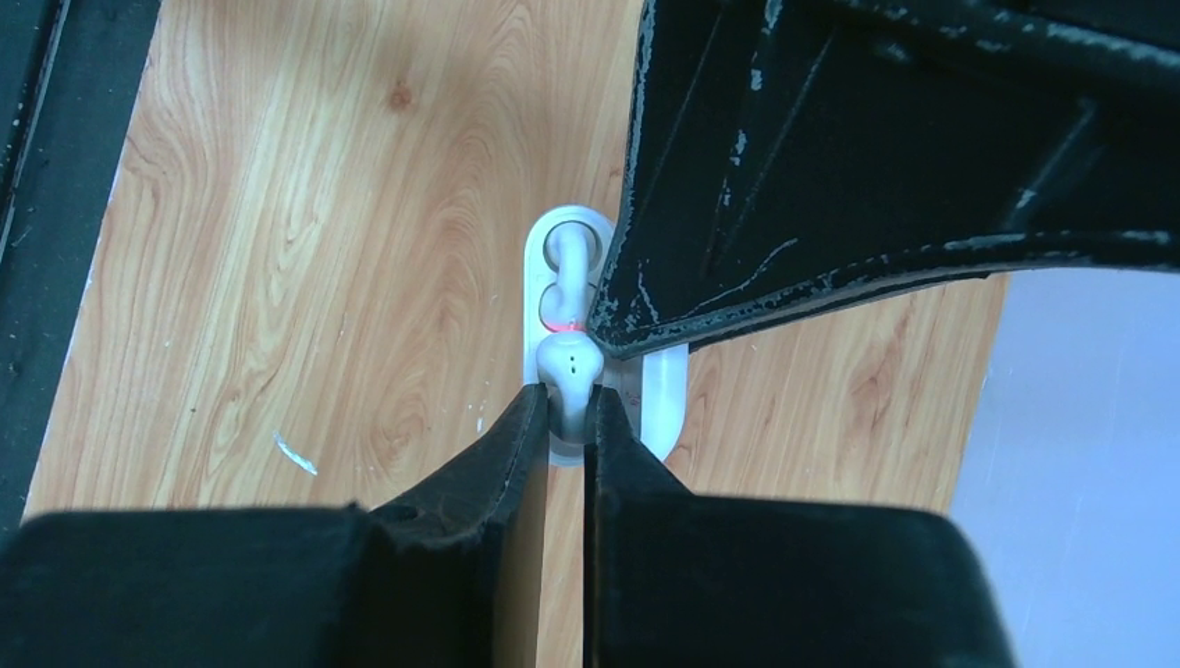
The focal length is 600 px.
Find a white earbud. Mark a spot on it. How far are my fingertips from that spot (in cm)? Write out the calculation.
Where the fingertips would meet: pixel (559, 403), depth ≈ 14.9 cm
White earbud: pixel (571, 361), depth ≈ 13.6 cm
Forward = object depth - fingertip depth = 13.6 - 14.9 = -1.3 cm
Right of the fingertips ≈ 0.3 cm
Down from the fingertips ≈ -1.1 cm
Distance = sqrt(forward^2 + right^2 + down^2) = sqrt((-1.3)^2 + 0.3^2 + (-1.1)^2) = 1.7 cm
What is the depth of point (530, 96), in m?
0.368
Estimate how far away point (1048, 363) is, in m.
0.547
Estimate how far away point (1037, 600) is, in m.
0.511
